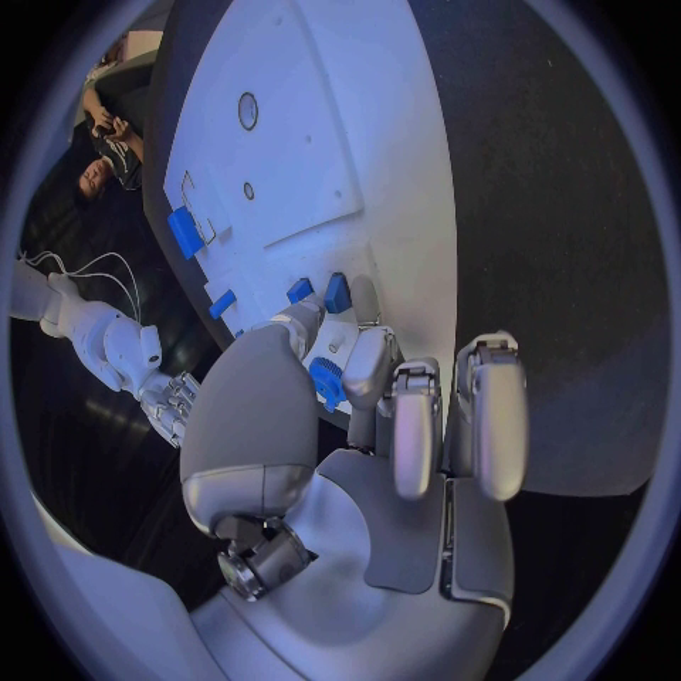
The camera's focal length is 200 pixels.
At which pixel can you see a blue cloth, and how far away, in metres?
No blue cloth in view.
Need depth of the spot at pixel (344,292) from the camera. Answer in metres.
Approximately 0.127 metres.
Which has more distance from the camera: the spot at pixel (186,266) or the small blue peg near (325,380)?
The spot at pixel (186,266).
